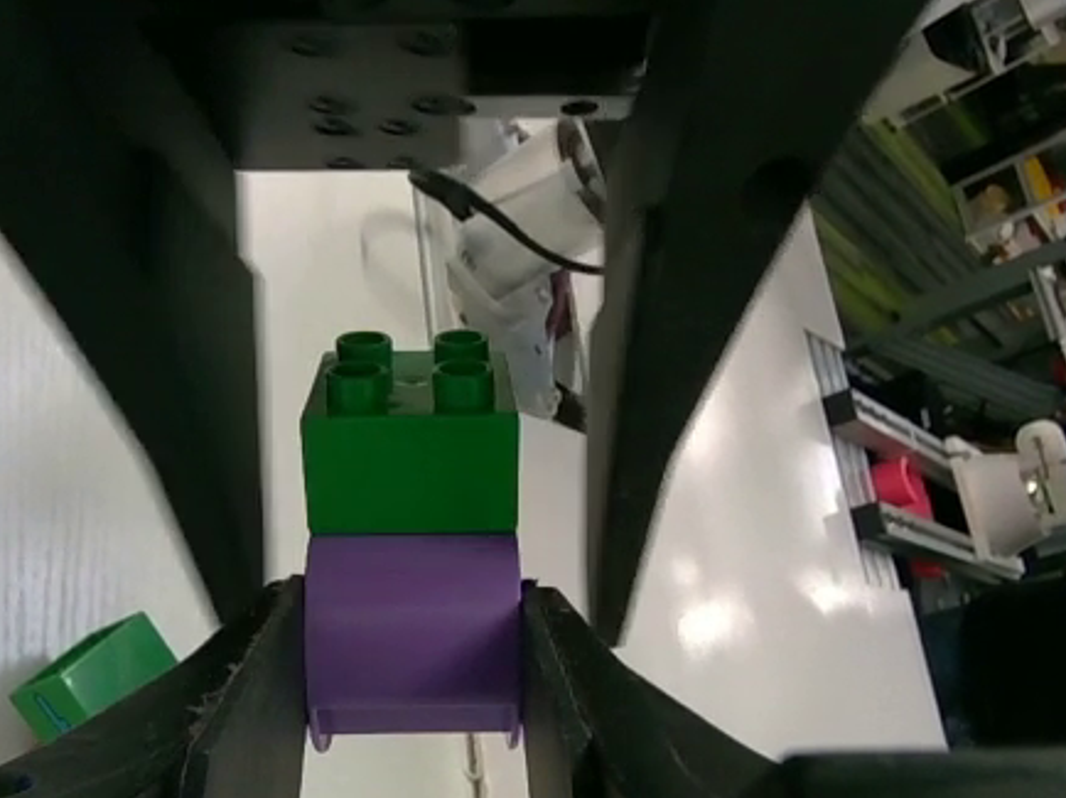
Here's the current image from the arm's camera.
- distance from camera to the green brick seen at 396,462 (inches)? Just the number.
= 5.5
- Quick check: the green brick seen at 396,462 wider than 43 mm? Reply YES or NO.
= NO
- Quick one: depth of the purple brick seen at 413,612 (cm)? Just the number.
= 13.8
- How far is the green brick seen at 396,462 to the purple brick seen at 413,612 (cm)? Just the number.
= 2.2
